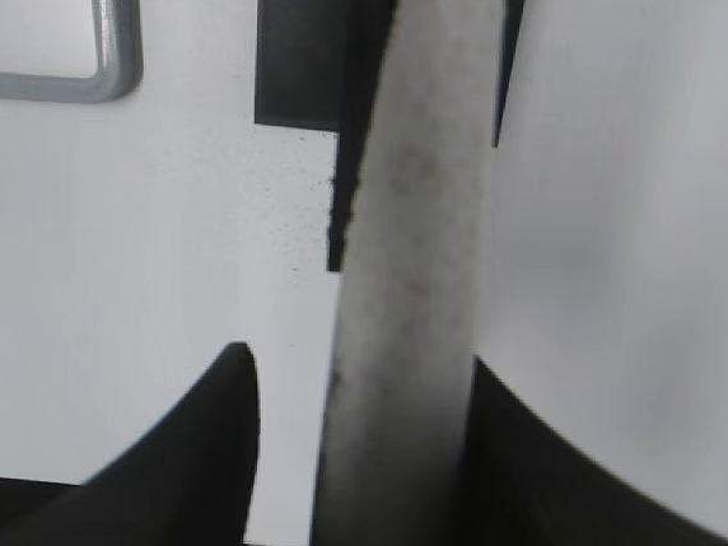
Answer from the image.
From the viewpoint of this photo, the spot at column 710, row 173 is 20.7 cm away.
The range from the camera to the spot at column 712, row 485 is 26.4 cm.
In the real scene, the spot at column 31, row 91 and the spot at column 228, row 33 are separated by 6.4 cm, point to point.
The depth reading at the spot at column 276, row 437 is 25.3 cm.
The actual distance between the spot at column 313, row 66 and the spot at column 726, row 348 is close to 18.0 cm.
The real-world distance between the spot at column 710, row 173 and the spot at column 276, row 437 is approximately 18.4 cm.
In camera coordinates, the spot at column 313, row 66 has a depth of 18.8 cm.
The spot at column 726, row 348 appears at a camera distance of 23.6 cm.
